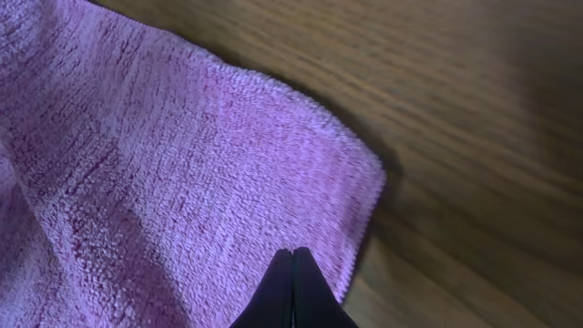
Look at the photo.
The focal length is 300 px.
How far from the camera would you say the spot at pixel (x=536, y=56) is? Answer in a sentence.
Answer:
The spot at pixel (x=536, y=56) has a depth from the camera of 13.7 cm.
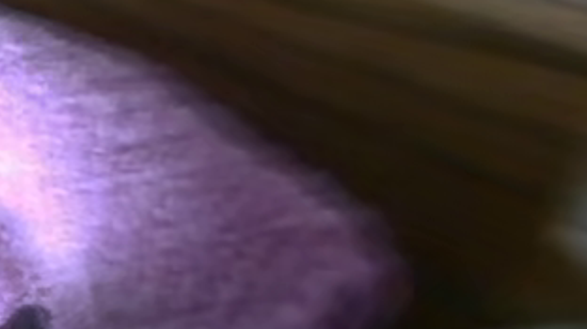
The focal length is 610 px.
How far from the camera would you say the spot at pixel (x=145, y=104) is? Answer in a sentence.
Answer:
The spot at pixel (x=145, y=104) has a depth from the camera of 10.6 cm.
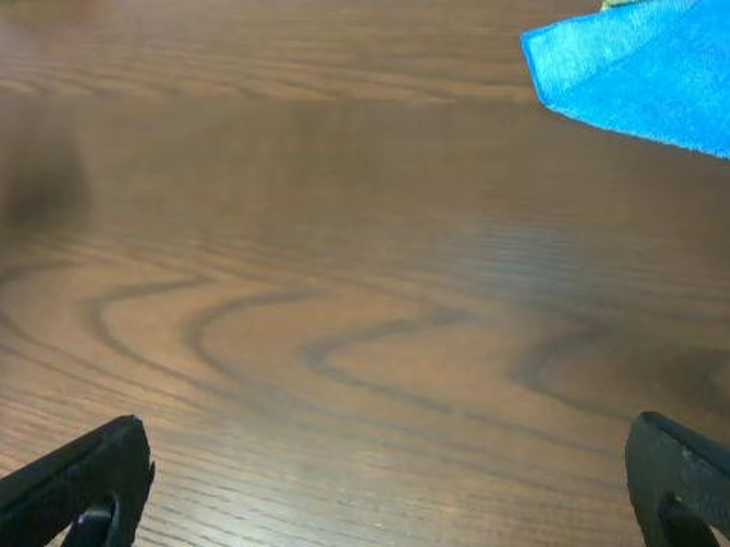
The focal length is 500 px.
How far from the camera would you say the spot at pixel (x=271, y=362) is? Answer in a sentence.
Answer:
The spot at pixel (x=271, y=362) has a depth from the camera of 34.4 cm.
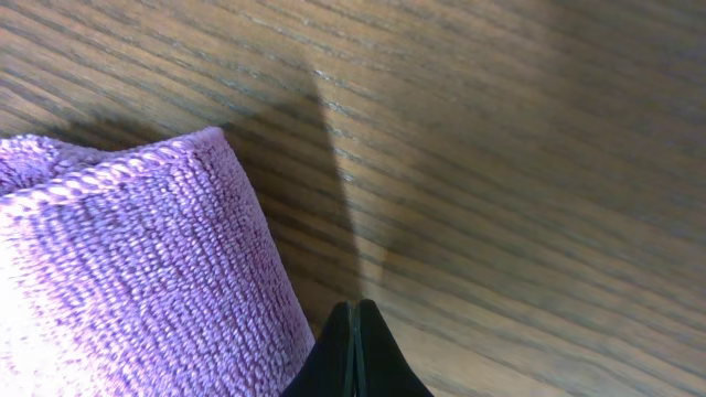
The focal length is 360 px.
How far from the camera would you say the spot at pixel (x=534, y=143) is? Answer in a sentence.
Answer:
The spot at pixel (x=534, y=143) has a depth from the camera of 10.9 cm.
